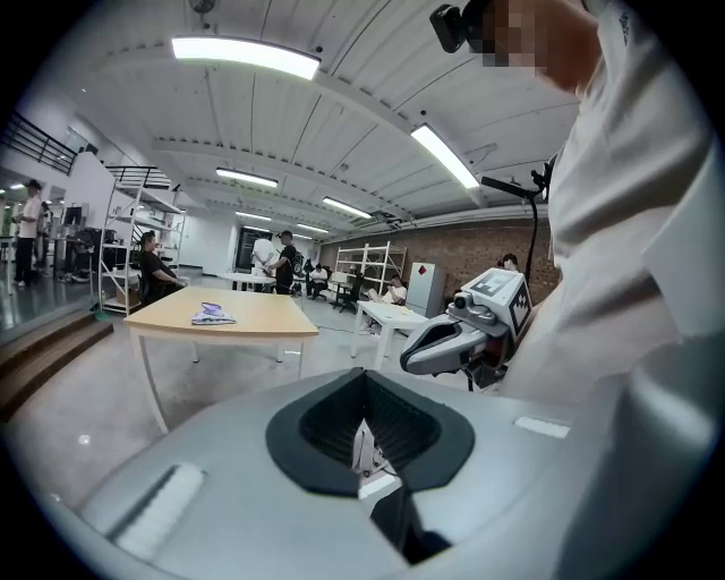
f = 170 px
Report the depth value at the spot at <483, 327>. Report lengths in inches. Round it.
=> The spot at <483, 327> sits about 7 in away.
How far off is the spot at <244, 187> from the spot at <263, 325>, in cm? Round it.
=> 506 cm
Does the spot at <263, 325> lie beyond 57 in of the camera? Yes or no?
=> no
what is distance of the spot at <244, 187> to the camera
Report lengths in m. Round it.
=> 3.82 m from the camera.
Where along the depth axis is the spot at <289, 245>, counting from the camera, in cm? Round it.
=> Maybe 292 cm.
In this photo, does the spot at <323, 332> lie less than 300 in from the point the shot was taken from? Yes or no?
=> yes
